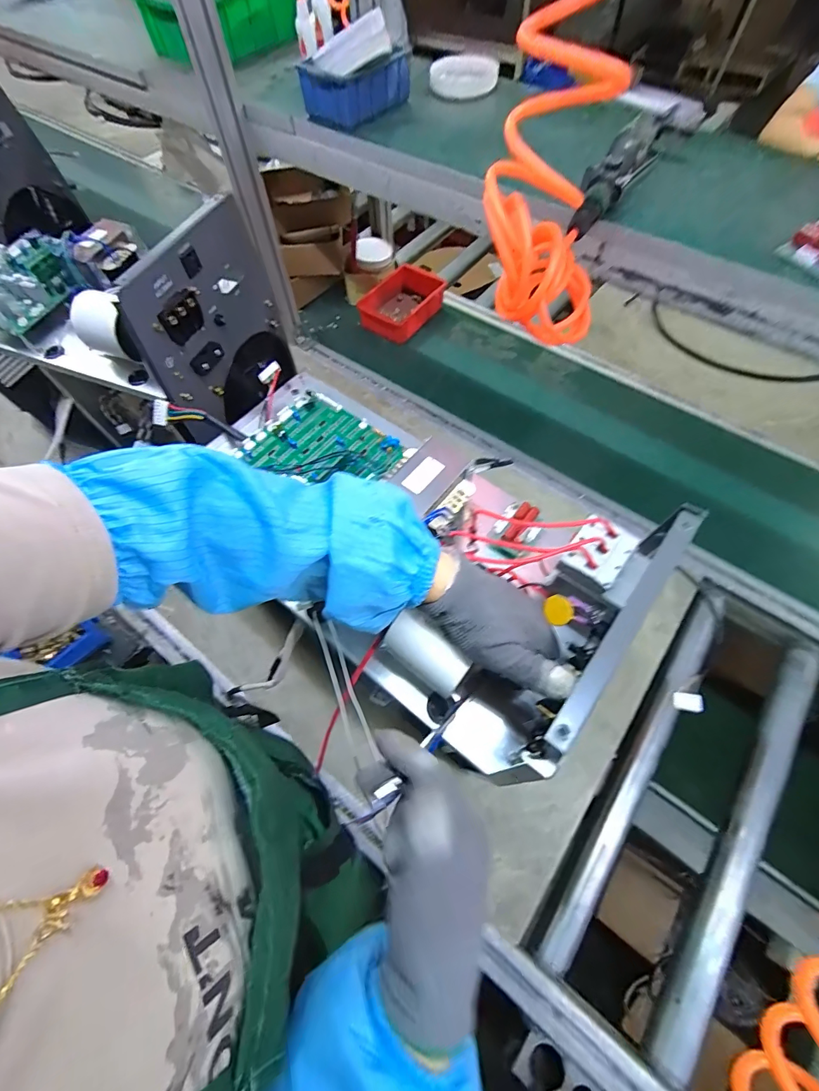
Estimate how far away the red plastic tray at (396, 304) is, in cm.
101.3
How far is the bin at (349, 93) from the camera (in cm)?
60.6
